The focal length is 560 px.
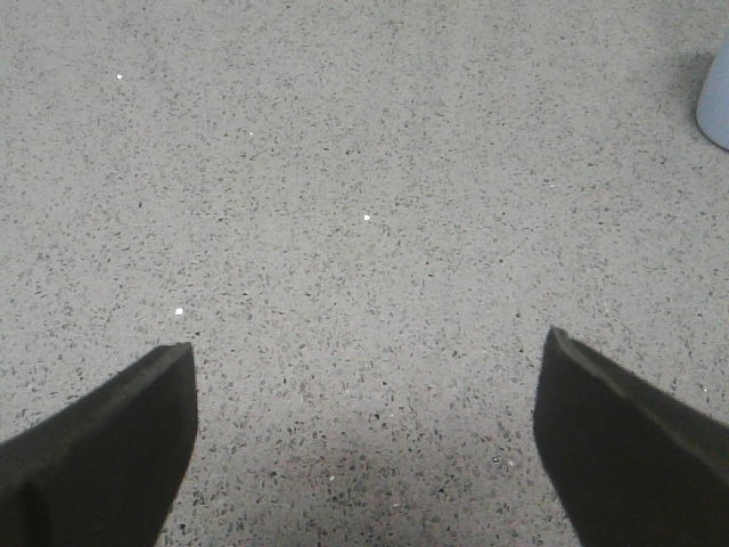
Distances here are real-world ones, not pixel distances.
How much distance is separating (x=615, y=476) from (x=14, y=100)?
0.416 m

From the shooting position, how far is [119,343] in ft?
0.933

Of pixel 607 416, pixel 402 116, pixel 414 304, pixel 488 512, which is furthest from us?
pixel 402 116

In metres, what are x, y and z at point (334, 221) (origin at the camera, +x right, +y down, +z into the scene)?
(-0.018, -0.015, 0.324)

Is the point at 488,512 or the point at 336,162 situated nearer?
the point at 488,512

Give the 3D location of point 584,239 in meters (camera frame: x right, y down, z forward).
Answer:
(0.125, -0.005, 0.319)

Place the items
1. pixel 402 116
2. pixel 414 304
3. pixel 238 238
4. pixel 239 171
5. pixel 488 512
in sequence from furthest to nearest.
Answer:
pixel 402 116 → pixel 239 171 → pixel 238 238 → pixel 414 304 → pixel 488 512

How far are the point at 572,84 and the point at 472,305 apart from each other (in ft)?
0.615

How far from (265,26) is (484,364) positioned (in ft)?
0.953

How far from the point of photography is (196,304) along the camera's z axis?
0.972 feet

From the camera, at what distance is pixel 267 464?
0.838 feet

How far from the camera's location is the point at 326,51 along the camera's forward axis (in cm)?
40.0

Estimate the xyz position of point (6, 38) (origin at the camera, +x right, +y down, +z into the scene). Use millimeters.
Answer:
(-259, -151, 404)

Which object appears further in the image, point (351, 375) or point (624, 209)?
point (624, 209)

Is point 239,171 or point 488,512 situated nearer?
point 488,512

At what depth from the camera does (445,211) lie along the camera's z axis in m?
0.329

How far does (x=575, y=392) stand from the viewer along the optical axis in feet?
0.315

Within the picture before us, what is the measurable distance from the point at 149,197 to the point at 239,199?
53 millimetres

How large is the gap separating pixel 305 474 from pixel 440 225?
152mm

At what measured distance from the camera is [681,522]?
7.1 cm

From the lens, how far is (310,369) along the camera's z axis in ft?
0.913

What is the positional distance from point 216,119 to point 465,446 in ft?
0.820

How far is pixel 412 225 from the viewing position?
0.323m
